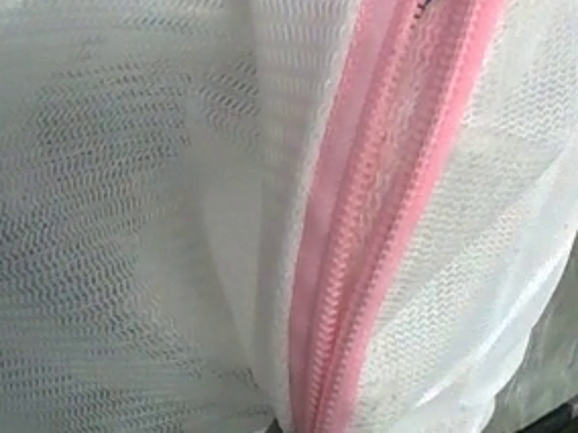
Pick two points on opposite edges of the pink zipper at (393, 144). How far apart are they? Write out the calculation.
Physical size ≈ 1.6 cm
Edges: (328, 121), (443, 162)
Size in the image = √((443 − 328)² + (162 − 121)²) = 122 px
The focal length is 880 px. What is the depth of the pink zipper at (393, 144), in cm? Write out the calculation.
Distance = focal length × physical size ÷ size in the image = 880 × 1.6 ÷ 122 = 11.5 cm
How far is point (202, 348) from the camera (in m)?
0.14
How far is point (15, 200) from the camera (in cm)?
12.5
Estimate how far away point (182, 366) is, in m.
0.14
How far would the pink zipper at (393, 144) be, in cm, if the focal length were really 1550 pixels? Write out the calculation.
Distance = focal length × physical size ÷ size in the image = 1550 × 1.6 ÷ 122 = 20.3 cm
